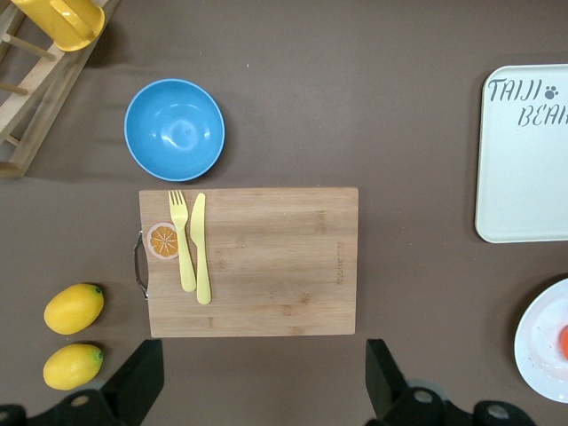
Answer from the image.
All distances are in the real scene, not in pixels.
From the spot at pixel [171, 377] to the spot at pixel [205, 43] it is 21.0 inches.
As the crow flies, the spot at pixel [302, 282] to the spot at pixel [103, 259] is 12.5 inches.
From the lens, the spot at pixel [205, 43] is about 19.4 inches away.
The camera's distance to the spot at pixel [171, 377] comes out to 22.7 inches.
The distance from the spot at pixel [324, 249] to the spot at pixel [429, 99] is 10.8 inches.
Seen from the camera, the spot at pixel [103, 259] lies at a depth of 21.4 inches.
